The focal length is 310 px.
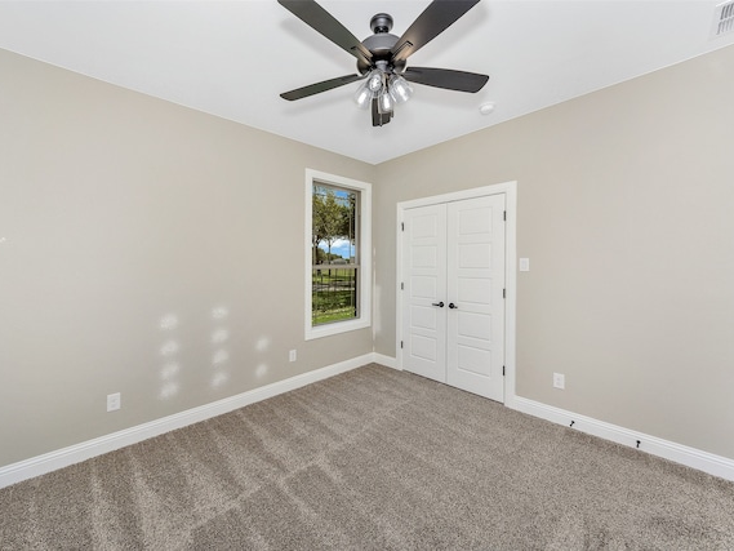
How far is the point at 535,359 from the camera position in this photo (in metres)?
2.86

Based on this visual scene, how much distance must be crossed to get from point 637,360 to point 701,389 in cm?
34

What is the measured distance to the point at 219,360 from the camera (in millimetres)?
2783

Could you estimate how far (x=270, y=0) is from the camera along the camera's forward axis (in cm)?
156

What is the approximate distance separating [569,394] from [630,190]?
5.52 feet

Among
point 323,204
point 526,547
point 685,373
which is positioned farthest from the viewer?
point 323,204

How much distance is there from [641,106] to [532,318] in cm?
178

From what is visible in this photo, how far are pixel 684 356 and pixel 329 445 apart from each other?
256 cm

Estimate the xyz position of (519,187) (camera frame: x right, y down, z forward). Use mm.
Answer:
(1408, -817, 2936)

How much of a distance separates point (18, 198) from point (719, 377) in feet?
15.3

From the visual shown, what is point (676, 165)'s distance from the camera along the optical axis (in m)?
2.22

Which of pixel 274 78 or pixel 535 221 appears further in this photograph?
pixel 535 221

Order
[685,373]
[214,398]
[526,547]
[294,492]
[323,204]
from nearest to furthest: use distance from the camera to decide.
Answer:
[526,547]
[294,492]
[685,373]
[214,398]
[323,204]

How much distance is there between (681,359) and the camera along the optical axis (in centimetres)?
221

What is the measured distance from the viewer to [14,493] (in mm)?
1765

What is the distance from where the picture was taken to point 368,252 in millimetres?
4192

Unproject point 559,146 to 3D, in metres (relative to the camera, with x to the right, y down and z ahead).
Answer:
(1.63, -1.10, 2.70)

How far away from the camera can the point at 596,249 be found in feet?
8.34

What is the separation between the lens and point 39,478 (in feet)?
6.24

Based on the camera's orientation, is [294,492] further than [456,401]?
No

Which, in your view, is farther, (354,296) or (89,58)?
(354,296)

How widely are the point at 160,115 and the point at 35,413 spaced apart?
232cm

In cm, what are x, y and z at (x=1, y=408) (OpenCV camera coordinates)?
(-229, 83, 183)
